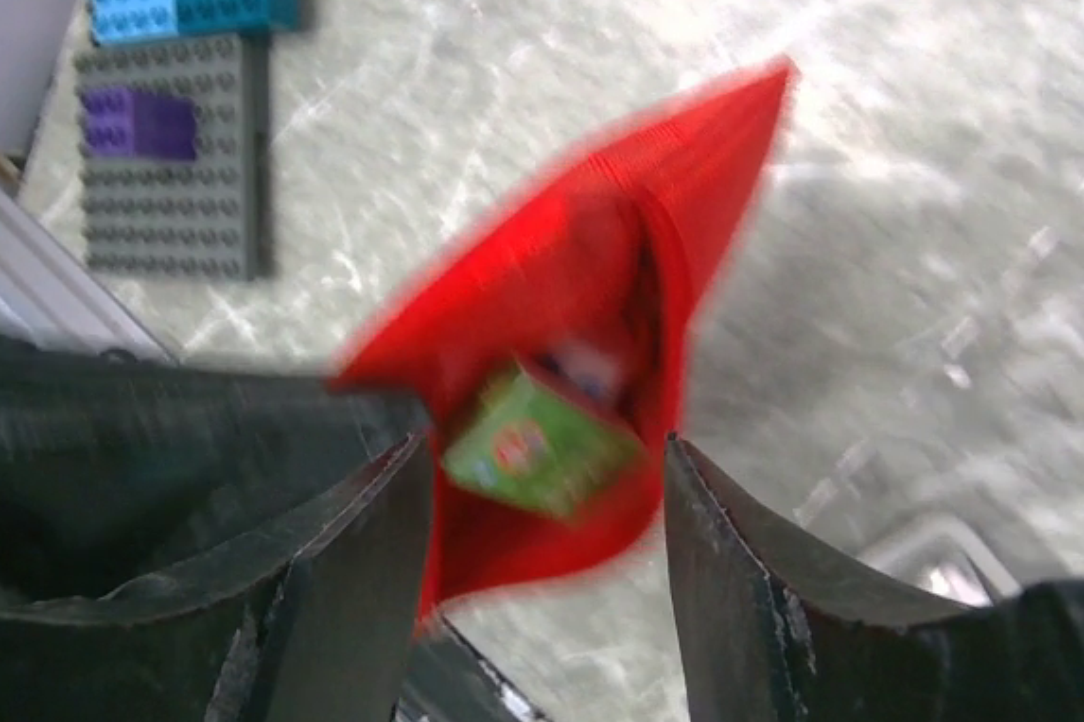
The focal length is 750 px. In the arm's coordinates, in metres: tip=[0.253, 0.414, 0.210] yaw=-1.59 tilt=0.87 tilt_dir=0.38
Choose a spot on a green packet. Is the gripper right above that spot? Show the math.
Green packet: pixel (534, 450)
Going straight down, the gripper lands at: (627, 417)
Gap right in the picture ~ -0.021 m
Gap up in the picture ~ -0.008 m
Picture right, in the arm's axes = (cos(yaw), sin(yaw)) = (cos(-1.59), sin(-1.59)) = (-0.019, -1.000)
Picture up, in the arm's axes = (-sin(yaw), cos(yaw)) = (1.000, -0.019)
Move = gap right * picture right + gap up * picture up = -0.021 * (-0.019, -1.000) + (-0.008) * (1.000, -0.019) = (-0.008, 0.021) m
New position = tip + move = (0.253, 0.414) + (-0.008, 0.021) = (0.245, 0.435) m
Length of the move = sqrt((-0.008)**2 + 0.021**2) = 0.022 m
Lined up (within 0.02 m)? 0.022 >= 0.02, so no
